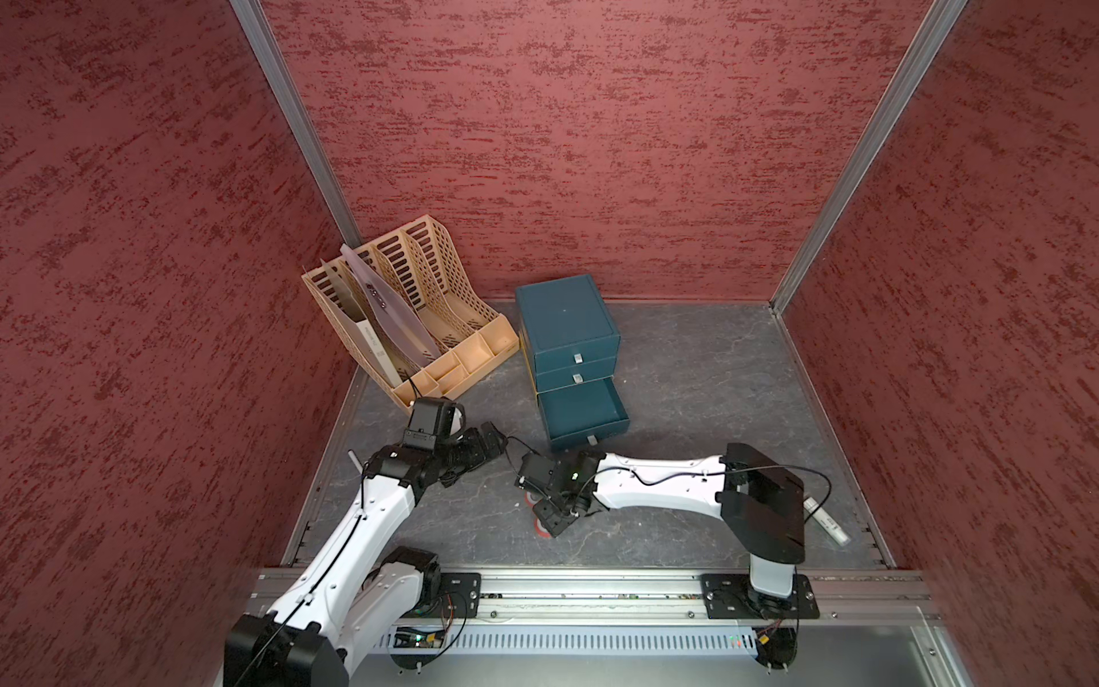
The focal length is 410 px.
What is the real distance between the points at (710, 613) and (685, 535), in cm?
13.4
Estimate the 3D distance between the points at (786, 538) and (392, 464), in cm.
49.2
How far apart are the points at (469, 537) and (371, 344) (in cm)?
42.9
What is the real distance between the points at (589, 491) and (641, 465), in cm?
8.1
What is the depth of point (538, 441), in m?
0.967
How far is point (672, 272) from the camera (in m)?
1.192
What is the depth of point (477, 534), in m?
0.828
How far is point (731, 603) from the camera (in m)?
0.745
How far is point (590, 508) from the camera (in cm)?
59.8
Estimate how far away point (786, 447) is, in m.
0.950
